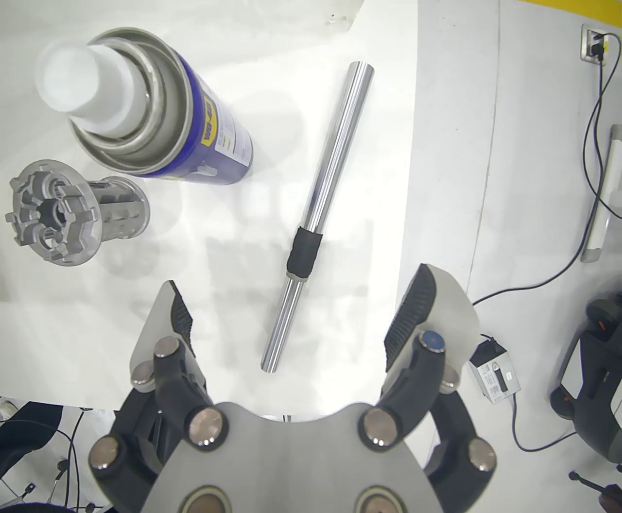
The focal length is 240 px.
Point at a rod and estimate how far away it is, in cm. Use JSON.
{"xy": [336, 155], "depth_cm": 15.4}
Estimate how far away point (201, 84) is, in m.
0.08
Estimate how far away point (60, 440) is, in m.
1.02
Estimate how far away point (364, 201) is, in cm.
17.1
